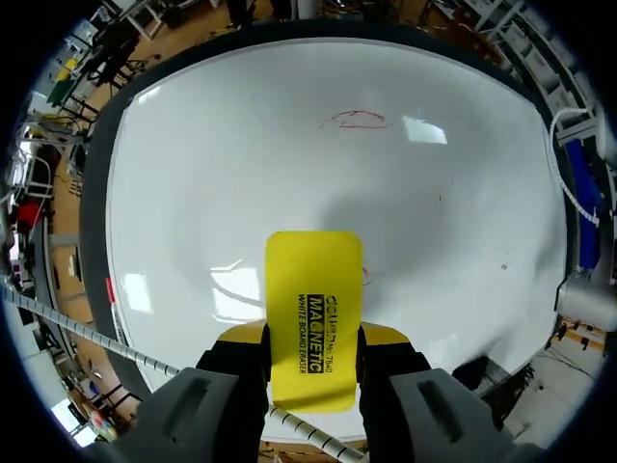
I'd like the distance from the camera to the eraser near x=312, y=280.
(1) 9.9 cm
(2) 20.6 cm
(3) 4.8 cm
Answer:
1
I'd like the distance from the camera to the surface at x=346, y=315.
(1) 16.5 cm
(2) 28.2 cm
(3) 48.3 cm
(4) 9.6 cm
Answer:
4
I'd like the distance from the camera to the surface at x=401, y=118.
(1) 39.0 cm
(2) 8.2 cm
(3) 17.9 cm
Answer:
3
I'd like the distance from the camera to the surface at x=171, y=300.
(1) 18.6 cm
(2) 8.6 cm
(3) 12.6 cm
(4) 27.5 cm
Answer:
1
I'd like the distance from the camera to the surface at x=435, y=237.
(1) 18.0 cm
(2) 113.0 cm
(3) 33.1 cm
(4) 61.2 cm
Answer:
1
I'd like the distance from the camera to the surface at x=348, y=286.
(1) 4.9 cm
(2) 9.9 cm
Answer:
2
